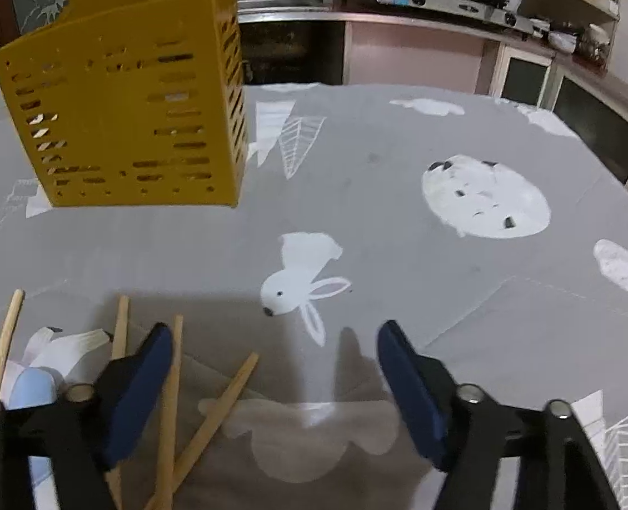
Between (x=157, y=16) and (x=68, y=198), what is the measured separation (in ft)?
0.48

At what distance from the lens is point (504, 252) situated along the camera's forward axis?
7.47 inches

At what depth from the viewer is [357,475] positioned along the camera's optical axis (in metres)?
0.11

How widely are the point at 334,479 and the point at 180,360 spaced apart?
0.08 m

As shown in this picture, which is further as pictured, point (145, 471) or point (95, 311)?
point (95, 311)

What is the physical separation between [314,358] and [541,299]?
0.444ft

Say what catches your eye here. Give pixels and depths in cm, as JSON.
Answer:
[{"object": "pale blue-handled utensil", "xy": [31, 391], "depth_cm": 10.2}, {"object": "yellow slotted utensil holder", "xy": [139, 108], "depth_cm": 15.5}]

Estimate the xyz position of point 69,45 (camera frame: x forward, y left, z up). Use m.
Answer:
(0.119, 0.125, 0.109)

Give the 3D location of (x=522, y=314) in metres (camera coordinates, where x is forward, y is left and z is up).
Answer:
(0.161, -0.115, -0.033)

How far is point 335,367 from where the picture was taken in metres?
0.14

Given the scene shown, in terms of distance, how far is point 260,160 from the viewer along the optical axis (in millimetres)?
238

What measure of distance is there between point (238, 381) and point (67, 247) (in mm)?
140

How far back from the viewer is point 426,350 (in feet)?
0.48

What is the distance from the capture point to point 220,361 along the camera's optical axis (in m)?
0.14

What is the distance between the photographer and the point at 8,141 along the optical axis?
0.854 feet

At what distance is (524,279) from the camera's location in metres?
0.18

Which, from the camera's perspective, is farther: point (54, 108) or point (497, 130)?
point (497, 130)

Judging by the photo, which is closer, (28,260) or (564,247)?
(28,260)
